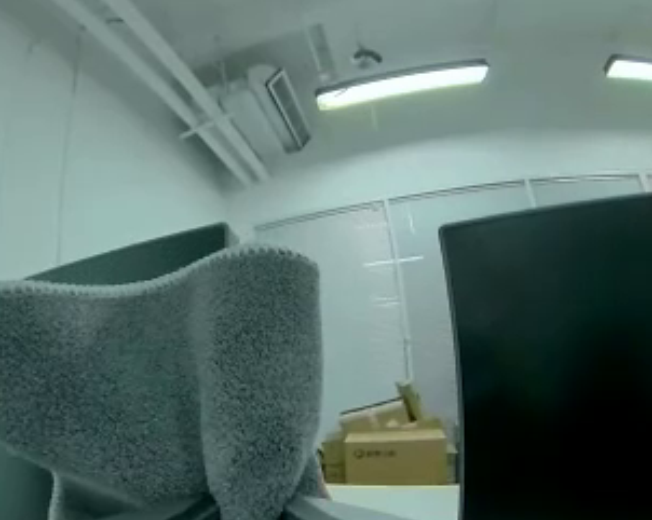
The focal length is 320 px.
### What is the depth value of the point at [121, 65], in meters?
Around 1.894 meters.

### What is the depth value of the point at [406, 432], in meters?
Around 2.097 meters.

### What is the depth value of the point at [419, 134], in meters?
Around 2.985 meters.

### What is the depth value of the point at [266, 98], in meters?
Around 2.490 meters.

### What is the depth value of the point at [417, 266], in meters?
Around 2.697 meters.

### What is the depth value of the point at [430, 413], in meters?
Around 2.362 meters.

